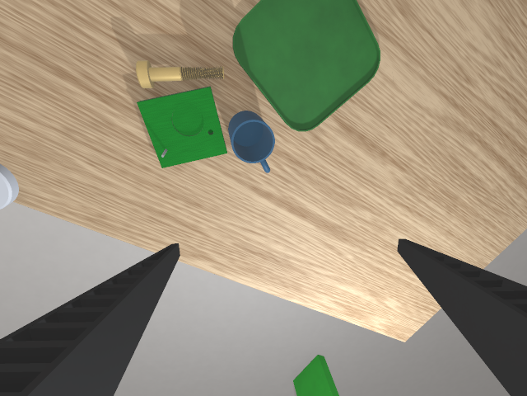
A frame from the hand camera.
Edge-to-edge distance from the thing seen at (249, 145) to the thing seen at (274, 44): 2.8 centimeters
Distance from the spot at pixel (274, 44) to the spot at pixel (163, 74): 18.0 centimeters
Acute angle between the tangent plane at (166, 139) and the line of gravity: 90°
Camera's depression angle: 62°
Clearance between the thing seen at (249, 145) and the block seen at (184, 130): 1.0 centimeters
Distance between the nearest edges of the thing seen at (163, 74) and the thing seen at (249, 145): 5.8 centimeters
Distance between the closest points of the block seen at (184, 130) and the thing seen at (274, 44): 5.8 centimeters
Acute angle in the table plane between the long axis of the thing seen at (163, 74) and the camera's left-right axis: 1°
